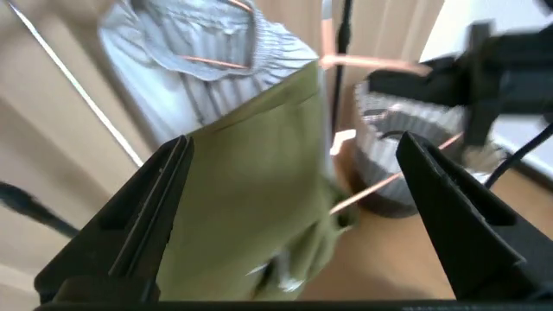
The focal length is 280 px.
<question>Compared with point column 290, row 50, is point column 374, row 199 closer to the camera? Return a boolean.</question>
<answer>False</answer>
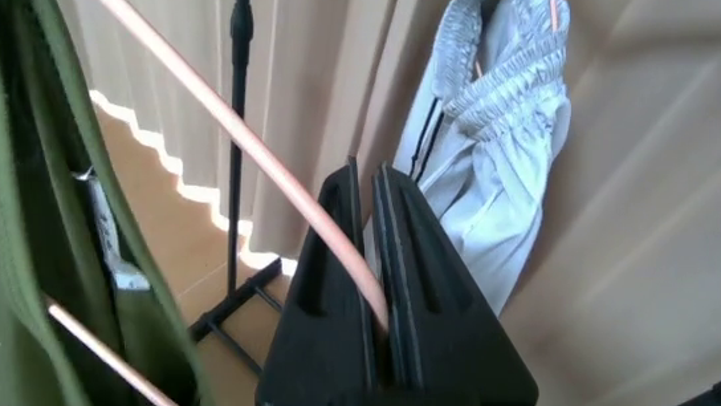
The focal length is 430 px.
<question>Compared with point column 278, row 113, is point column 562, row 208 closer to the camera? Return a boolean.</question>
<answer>True</answer>
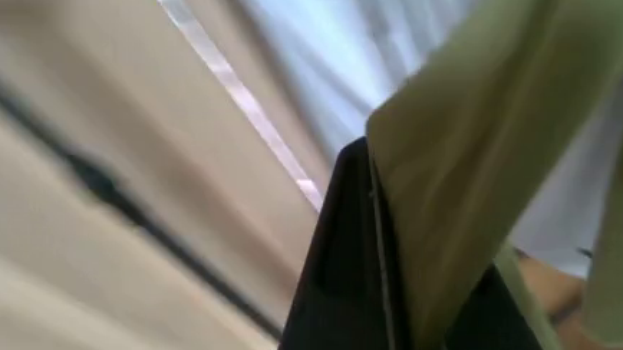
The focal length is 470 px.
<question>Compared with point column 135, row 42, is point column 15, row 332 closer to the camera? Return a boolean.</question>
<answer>False</answer>
